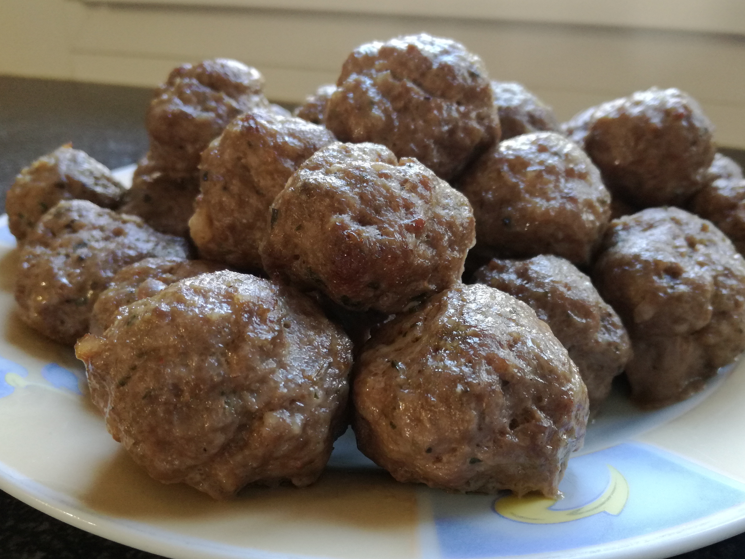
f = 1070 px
[request] Before the grasp: does the browned meatball at x=223, y=382 fit within a 3.6 in grip aperture?
[reply] Yes
